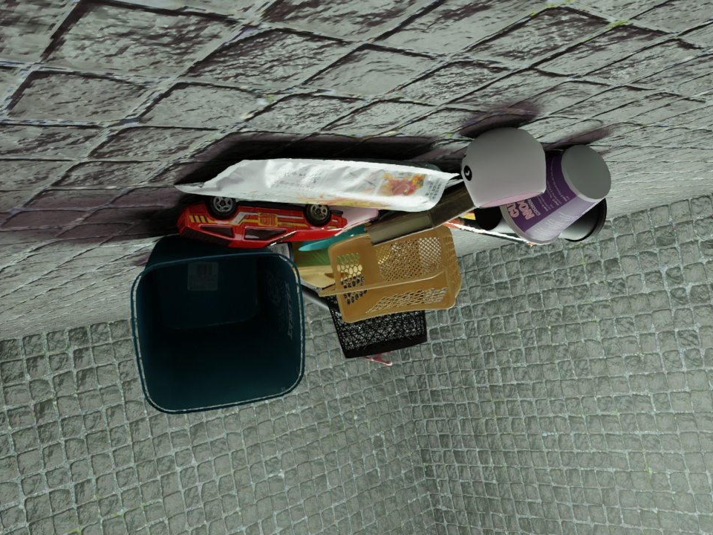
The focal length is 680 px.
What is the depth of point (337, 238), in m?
1.064
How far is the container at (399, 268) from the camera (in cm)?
100.9
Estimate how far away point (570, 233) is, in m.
1.034
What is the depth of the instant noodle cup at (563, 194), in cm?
96.7
